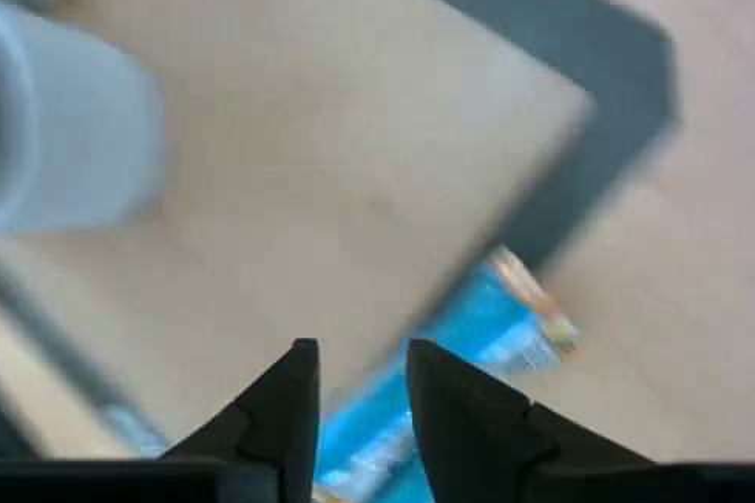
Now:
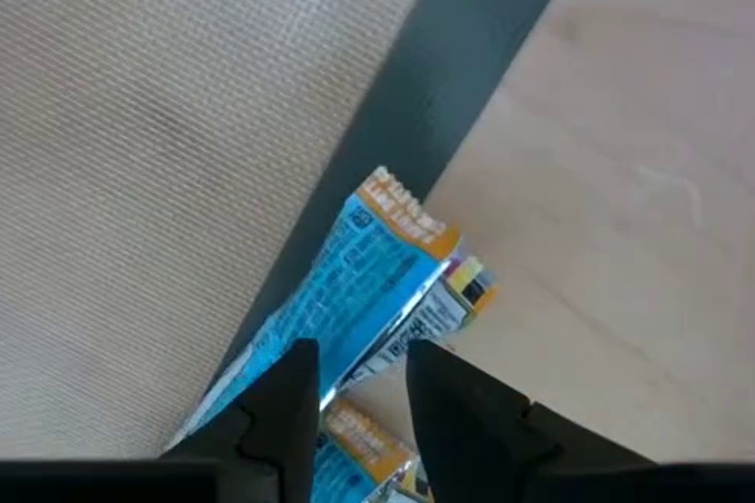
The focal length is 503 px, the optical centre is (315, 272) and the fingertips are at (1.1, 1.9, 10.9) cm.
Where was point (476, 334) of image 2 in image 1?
[564, 376]
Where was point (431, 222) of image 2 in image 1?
[538, 290]
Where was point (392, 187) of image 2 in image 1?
[514, 262]
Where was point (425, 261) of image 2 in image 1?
[531, 315]
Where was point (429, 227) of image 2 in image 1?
[536, 293]
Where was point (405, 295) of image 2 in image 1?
[513, 336]
